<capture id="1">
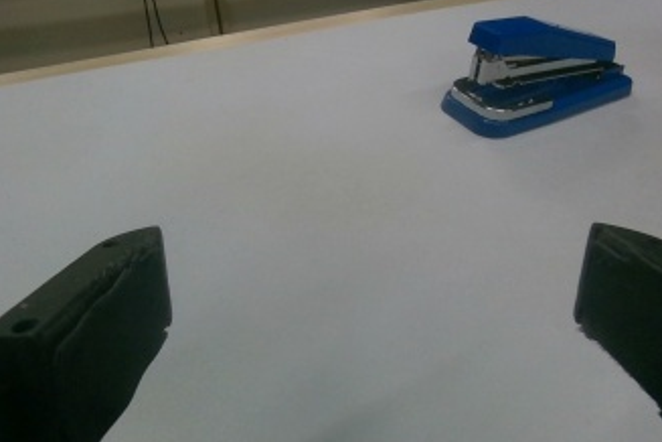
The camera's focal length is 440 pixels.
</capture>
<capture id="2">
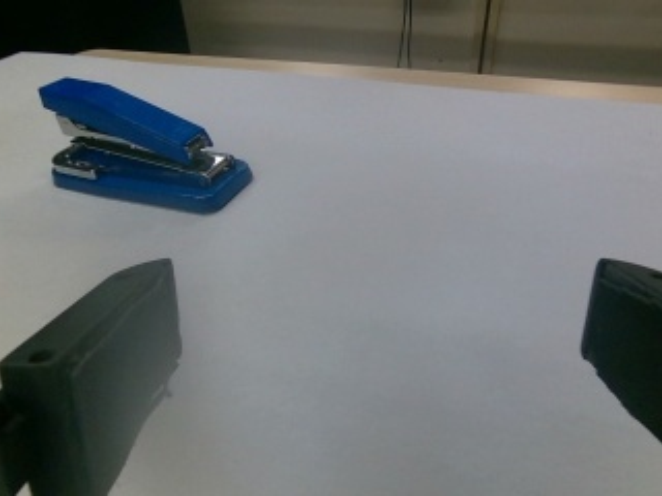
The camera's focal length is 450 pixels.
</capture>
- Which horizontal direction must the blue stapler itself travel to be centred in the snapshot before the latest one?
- left
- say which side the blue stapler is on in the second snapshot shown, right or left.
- left
